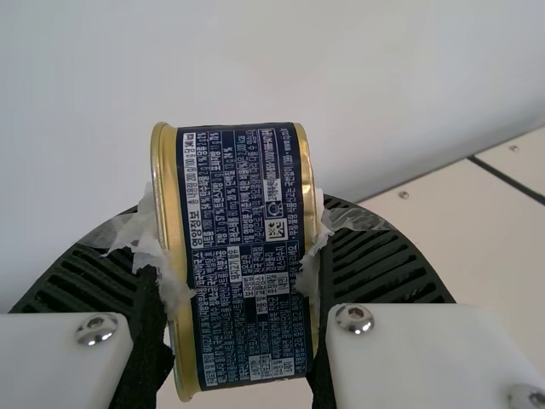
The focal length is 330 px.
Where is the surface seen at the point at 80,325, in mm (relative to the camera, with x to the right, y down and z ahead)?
(-39, 26, 67)

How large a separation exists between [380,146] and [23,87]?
1.482ft

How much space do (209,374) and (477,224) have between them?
1.490 feet

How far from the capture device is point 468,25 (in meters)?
0.429

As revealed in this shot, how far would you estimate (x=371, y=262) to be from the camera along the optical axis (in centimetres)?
9.2

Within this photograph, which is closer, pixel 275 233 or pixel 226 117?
pixel 275 233

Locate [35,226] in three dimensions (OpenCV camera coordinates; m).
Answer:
(-0.251, 0.029, 0.347)

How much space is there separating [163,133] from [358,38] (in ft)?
1.174

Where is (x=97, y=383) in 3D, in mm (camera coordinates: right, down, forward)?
(-30, 32, 57)

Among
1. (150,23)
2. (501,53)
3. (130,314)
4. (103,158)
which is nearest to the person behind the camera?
(130,314)

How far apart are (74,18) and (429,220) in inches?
17.90

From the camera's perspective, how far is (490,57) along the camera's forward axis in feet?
1.608

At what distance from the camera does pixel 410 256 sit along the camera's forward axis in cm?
9.3

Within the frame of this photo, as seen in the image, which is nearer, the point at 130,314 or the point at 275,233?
the point at 130,314

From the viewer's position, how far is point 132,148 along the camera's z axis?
0.345 meters

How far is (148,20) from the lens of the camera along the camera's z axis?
0.284 metres

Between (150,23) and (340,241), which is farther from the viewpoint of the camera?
(150,23)

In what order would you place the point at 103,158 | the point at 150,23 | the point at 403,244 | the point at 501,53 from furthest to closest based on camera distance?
the point at 501,53
the point at 103,158
the point at 150,23
the point at 403,244

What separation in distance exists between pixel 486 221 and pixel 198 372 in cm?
47.0

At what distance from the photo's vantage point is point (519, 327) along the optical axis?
1.135ft

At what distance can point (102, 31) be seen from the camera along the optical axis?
0.895 feet

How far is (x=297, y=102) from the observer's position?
40.6cm

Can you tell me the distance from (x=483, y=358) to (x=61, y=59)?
332 mm
